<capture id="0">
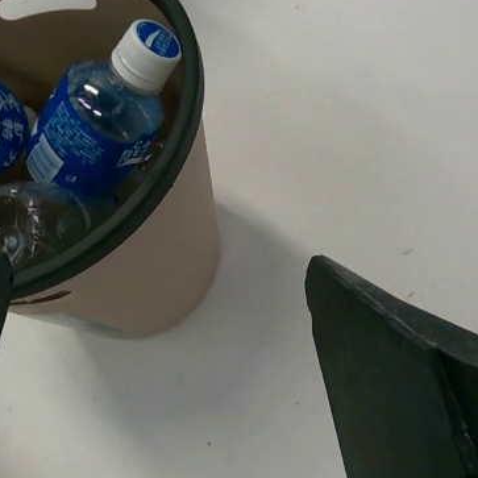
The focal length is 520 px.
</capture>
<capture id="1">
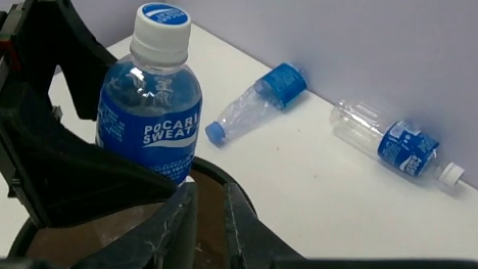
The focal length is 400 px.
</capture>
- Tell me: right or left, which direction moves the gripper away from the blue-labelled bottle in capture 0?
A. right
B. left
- A
